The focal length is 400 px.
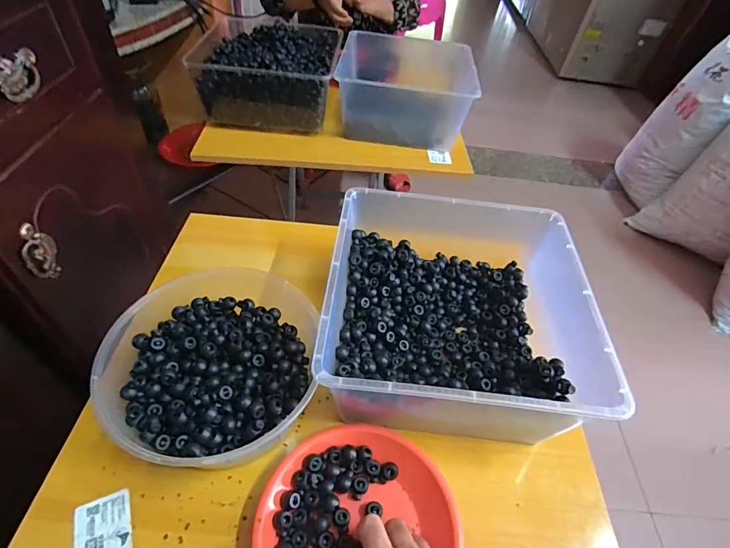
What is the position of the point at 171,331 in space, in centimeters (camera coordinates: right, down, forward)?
(-22.8, 6.8, 47.7)

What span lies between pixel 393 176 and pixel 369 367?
1161mm

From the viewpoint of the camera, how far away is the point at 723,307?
1171 mm

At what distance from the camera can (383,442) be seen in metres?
0.455

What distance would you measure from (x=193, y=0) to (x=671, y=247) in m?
1.694

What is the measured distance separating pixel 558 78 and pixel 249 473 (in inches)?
96.56

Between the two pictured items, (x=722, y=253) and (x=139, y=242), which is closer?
(x=139, y=242)

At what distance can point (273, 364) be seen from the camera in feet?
1.543

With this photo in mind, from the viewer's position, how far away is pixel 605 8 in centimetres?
199.9

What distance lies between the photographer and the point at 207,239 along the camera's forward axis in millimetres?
682

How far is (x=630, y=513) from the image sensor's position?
2.851 feet

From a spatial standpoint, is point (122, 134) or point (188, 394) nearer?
point (188, 394)

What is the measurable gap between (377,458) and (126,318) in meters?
0.316

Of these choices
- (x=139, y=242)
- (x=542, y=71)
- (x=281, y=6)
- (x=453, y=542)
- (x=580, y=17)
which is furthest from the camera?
(x=542, y=71)

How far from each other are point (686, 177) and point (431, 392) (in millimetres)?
1414

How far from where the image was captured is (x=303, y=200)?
1.395 m

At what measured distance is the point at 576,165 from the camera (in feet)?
5.477

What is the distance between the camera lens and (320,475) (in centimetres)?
42.7

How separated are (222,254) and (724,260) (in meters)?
1.406

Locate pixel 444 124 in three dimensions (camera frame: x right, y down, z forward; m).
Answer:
(0.170, -0.319, 0.864)

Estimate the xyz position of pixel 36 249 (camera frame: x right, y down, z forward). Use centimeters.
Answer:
(-43.1, -3.3, 53.1)

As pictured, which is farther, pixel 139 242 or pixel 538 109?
pixel 538 109

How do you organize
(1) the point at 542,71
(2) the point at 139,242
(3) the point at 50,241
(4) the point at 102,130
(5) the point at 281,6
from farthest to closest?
(1) the point at 542,71 > (5) the point at 281,6 > (2) the point at 139,242 > (4) the point at 102,130 > (3) the point at 50,241
